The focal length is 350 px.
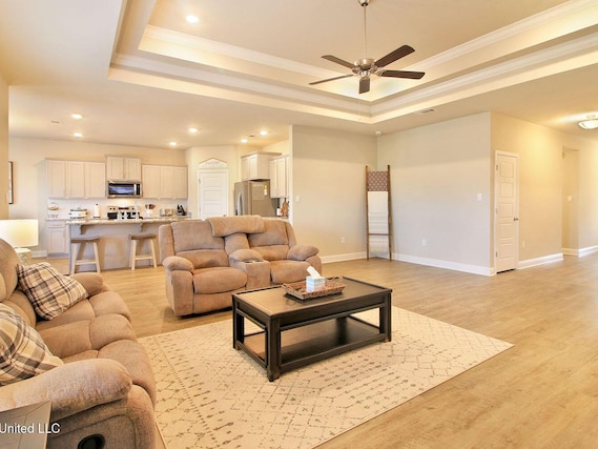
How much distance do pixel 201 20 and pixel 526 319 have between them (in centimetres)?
466

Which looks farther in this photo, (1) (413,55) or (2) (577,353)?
(1) (413,55)

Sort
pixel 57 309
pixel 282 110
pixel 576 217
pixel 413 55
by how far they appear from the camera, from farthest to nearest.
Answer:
pixel 576 217, pixel 282 110, pixel 413 55, pixel 57 309

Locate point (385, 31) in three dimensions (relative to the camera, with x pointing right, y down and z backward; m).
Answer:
(0.99, -2.23, -4.05)

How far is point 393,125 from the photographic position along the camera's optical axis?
670 cm

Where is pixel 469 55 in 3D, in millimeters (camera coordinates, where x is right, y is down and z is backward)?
(2192, -2178, -4512)

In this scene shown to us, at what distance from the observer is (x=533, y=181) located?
6474 millimetres

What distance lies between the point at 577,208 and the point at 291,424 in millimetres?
8597

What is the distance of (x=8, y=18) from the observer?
2.90 metres

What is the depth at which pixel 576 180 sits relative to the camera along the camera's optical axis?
777 cm

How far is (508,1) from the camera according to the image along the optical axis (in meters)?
3.46

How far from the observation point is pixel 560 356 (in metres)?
2.72

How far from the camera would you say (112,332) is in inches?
79.1

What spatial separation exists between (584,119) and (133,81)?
24.1 ft

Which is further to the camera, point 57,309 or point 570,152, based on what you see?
point 570,152

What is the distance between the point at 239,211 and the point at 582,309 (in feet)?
21.3

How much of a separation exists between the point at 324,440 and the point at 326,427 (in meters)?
0.10

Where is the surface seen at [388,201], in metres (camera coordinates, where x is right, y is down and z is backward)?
(1.89, -0.49, -7.43)

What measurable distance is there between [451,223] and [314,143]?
2937 mm

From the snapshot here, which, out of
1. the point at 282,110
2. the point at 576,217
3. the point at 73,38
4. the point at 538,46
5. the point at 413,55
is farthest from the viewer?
the point at 576,217

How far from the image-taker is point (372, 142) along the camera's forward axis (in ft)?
25.3

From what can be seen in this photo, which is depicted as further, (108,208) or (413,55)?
(108,208)

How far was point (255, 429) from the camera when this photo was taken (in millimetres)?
1878
